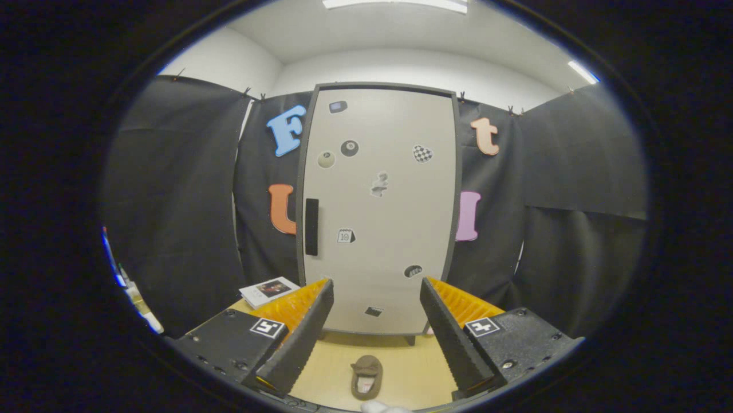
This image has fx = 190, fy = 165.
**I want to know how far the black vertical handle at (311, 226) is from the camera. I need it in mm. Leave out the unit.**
422

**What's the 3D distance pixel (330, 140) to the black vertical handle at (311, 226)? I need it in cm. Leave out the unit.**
23.7

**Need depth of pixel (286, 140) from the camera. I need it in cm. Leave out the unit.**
103.3

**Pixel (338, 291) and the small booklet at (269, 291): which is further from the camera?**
small booklet at (269, 291)

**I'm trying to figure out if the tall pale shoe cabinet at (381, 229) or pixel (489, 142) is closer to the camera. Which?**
tall pale shoe cabinet at (381, 229)

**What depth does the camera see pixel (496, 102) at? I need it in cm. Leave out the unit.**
102.2

